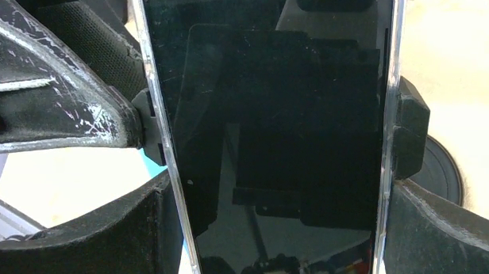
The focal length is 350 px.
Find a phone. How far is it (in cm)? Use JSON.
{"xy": [267, 15], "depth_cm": 9.5}
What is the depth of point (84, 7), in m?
0.14
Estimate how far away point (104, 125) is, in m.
0.11
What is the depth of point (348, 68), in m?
0.10
